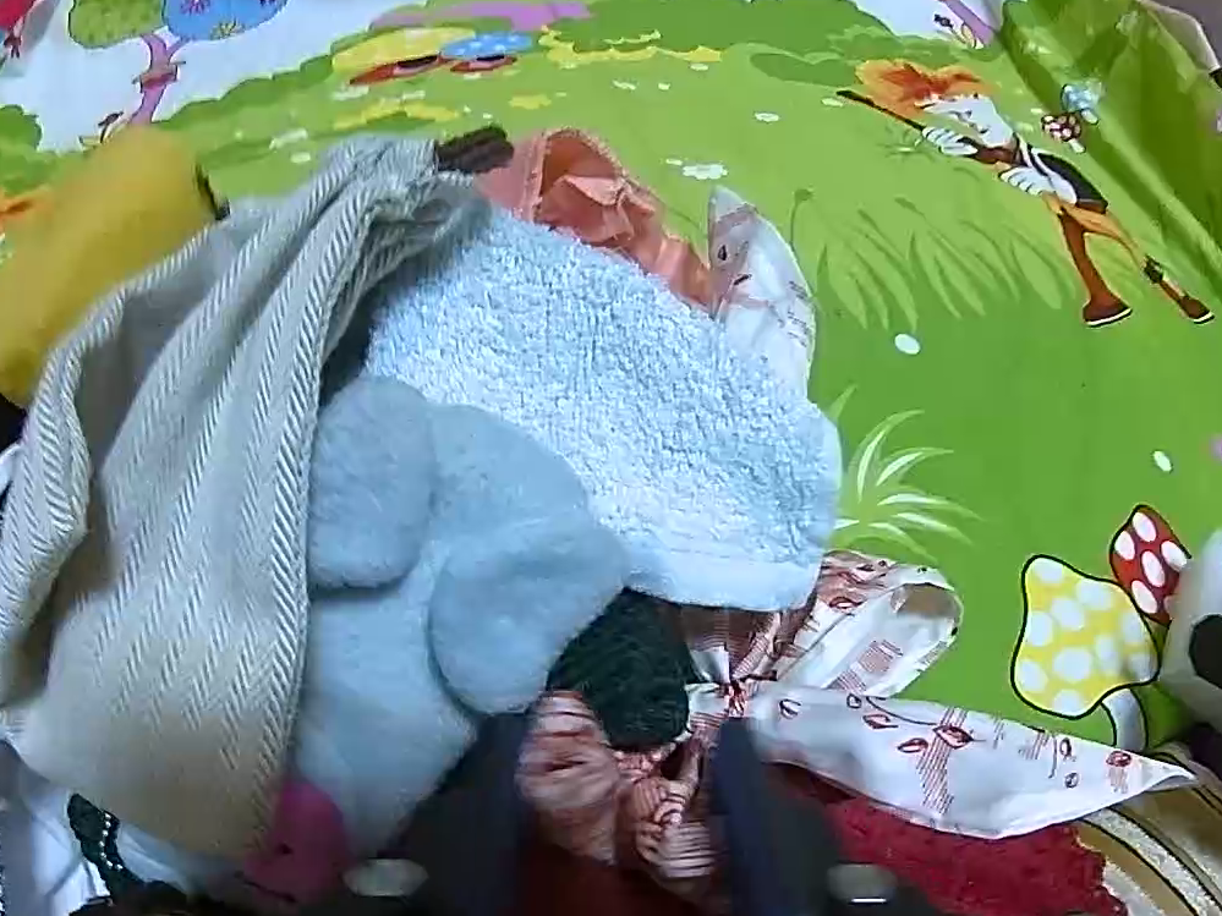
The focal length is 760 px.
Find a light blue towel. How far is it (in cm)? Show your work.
Pixel: (631, 402)
Endpoints: (439, 267), (816, 563)
Apparent size = sqrt((816 - 439)^2 + (563 - 267)^2) = 479 px
Real size ≈ 10.1 cm
Depth = focal length * real size / apparent size = 760 * 10.1 / 479 = 16.0 cm
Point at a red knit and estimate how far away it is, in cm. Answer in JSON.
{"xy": [949, 866], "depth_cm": 11.4}
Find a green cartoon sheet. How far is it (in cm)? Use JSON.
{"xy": [998, 378], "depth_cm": 25.9}
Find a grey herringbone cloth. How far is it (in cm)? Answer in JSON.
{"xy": [166, 526], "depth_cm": 9.9}
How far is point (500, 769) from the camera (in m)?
0.103
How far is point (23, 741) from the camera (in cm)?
9.6
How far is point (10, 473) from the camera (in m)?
0.110
